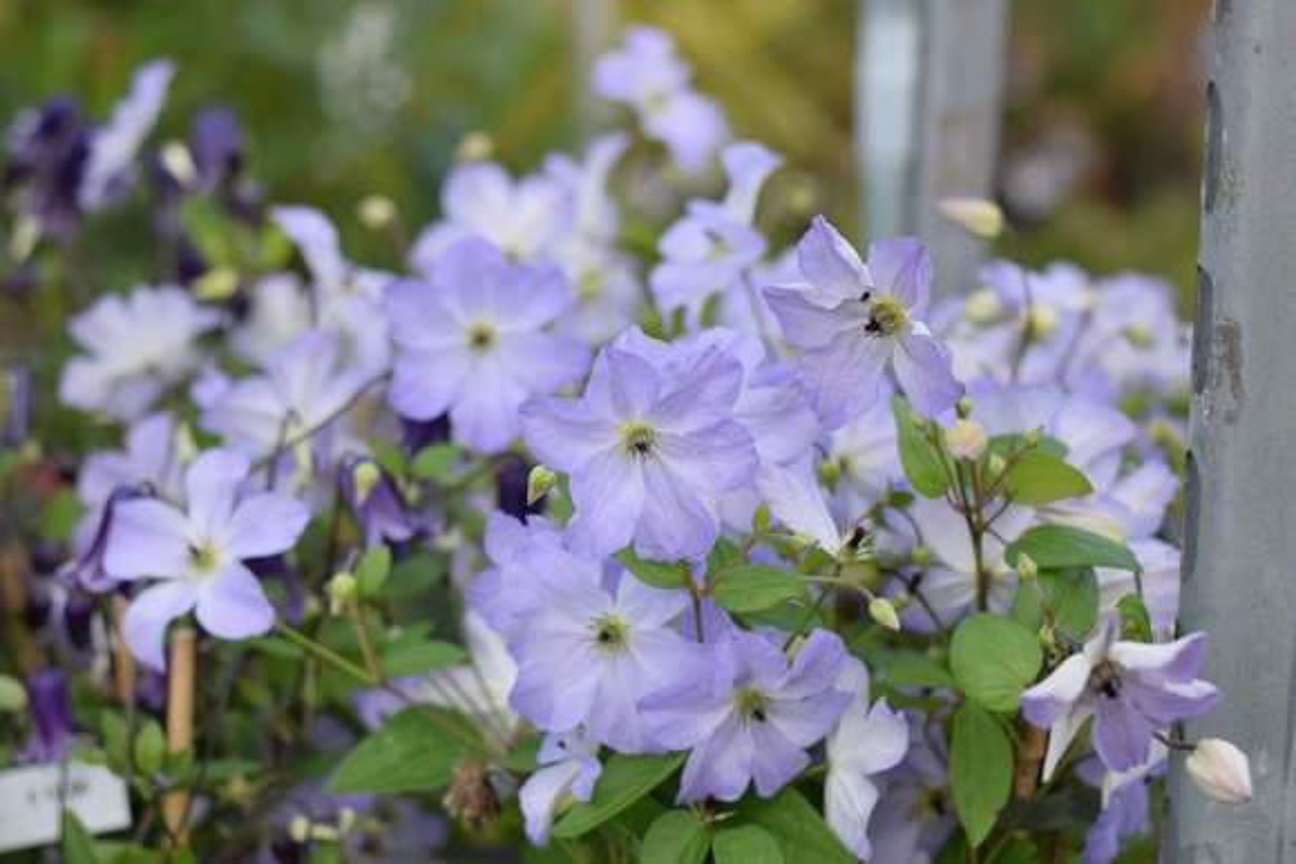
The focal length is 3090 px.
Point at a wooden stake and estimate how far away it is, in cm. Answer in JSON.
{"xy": [179, 724], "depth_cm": 100.2}
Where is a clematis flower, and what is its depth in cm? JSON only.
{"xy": [646, 452], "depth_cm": 84.6}
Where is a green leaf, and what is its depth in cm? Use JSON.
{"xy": [401, 757], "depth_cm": 95.3}
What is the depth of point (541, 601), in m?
0.872
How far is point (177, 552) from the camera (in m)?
0.951
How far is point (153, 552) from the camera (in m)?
0.951
